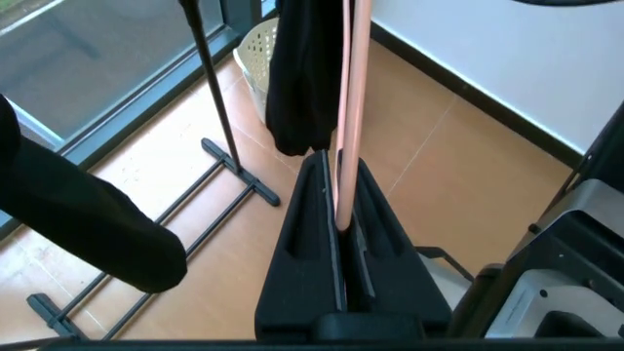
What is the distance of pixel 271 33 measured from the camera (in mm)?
1049

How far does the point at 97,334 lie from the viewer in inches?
37.03

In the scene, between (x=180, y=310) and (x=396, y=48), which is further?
(x=396, y=48)

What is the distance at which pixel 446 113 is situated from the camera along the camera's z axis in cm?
136.3

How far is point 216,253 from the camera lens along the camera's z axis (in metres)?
1.043

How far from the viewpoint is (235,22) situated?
1.369 metres

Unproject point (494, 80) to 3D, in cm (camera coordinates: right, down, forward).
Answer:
(77.7, -40.2, 132.3)

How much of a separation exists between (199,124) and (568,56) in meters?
1.331

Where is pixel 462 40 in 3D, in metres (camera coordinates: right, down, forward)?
(0.616, -0.548, 1.270)

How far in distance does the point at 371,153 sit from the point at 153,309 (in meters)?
0.925

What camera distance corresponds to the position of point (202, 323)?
98.9cm

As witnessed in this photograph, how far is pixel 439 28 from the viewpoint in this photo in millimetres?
1283

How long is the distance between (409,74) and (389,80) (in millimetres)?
112

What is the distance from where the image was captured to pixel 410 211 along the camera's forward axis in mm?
1201

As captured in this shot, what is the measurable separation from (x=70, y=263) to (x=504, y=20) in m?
1.659

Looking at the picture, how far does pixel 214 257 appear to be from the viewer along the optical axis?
103.9 centimetres

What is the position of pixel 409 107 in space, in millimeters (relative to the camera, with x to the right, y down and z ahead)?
(417, -288, 1337)

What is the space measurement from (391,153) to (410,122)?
175 millimetres

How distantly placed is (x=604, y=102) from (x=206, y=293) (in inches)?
60.52

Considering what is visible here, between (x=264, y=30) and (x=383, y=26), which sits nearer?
(x=264, y=30)
